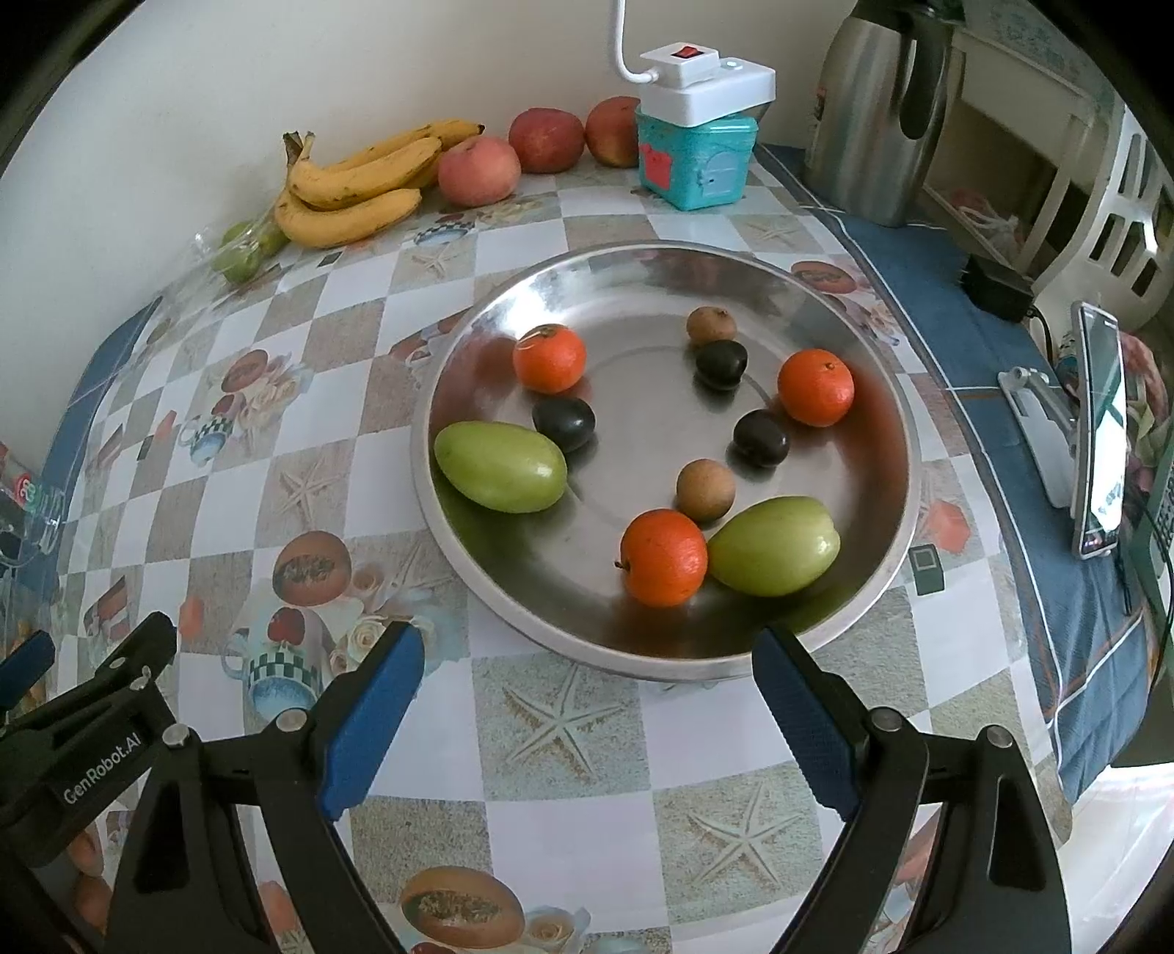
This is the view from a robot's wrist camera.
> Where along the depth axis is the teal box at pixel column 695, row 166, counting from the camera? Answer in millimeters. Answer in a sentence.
The depth of the teal box at pixel column 695, row 166 is 264 mm.
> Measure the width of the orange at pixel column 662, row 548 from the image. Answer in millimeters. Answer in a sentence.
Width-wise, the orange at pixel column 662, row 548 comes in at 32 mm.
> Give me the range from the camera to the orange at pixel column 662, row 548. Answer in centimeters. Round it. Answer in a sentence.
The depth of the orange at pixel column 662, row 548 is 16 cm.
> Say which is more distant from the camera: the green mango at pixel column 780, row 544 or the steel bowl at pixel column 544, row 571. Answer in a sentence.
From the camera's viewpoint, the farther of the green mango at pixel column 780, row 544 and the steel bowl at pixel column 544, row 571 is the steel bowl.
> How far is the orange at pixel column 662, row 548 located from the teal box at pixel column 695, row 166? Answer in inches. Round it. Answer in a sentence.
Taking depth into account, the orange at pixel column 662, row 548 and the teal box at pixel column 695, row 166 are 12 in apart.
